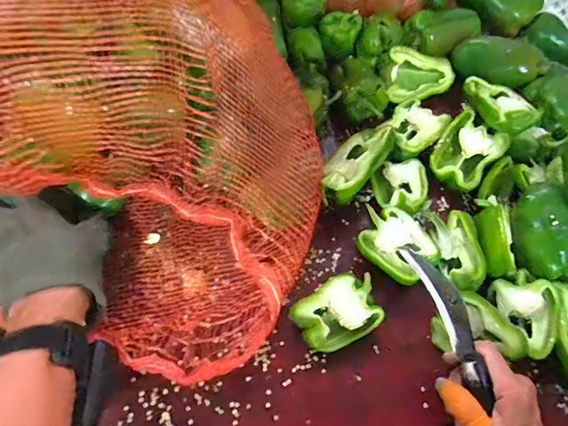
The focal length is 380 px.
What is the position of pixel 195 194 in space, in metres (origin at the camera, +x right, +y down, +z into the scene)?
(-0.098, -0.021, 0.441)

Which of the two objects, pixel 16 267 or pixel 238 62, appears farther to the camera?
pixel 238 62

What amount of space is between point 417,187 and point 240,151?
0.703ft

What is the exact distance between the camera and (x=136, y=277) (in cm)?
44.7

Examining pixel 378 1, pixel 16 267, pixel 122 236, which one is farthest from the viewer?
pixel 378 1

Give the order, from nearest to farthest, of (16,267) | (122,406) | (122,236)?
(16,267) → (122,406) → (122,236)

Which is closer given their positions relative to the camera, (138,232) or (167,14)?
(167,14)

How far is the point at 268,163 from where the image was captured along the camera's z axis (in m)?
0.425

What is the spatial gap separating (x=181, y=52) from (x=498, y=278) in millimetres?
400

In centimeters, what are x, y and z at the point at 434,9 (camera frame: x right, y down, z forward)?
(23.0, -31.2, 57.4)

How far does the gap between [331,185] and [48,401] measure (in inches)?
11.86

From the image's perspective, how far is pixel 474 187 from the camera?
0.472 meters

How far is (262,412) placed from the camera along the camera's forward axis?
0.377 metres

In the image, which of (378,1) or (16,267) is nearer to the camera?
(16,267)

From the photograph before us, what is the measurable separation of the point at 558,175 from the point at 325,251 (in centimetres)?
29.8

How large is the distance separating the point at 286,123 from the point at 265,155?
0.137 feet

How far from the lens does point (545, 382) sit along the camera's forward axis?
378mm

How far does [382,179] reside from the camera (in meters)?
0.479

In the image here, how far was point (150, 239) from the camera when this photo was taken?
464 mm

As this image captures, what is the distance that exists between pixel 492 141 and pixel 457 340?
279 mm

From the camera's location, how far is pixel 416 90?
22.35 inches

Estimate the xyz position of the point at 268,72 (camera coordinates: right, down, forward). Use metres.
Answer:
(-0.017, -0.152, 0.420)

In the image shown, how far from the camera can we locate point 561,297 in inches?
15.66
